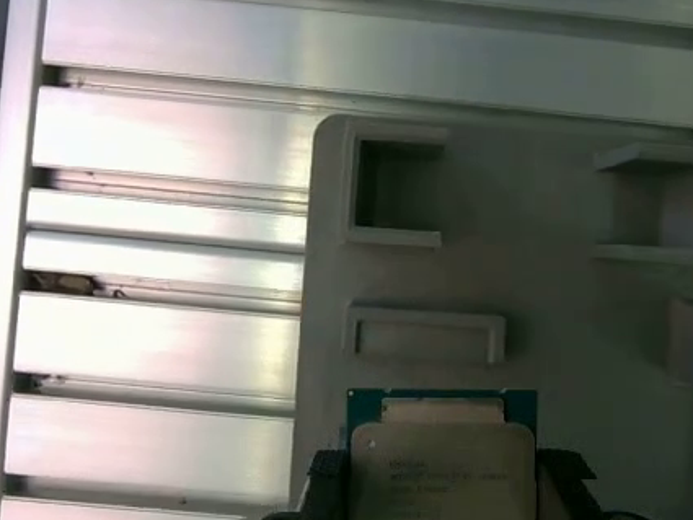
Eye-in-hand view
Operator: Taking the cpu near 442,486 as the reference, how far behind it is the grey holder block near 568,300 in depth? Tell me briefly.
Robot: 9.1 centimetres, approximately.
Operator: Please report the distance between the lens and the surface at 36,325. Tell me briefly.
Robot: Somewhere near 25.9 centimetres.
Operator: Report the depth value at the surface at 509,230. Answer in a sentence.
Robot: It's 24.0 centimetres away.
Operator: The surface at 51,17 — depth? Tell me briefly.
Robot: About 25.3 centimetres from the camera.
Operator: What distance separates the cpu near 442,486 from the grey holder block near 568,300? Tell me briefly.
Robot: ~11.6 centimetres
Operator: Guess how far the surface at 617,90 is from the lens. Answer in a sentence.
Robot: It's about 24.1 centimetres away.
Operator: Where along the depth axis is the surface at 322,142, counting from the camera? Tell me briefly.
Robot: Close to 24.3 centimetres.
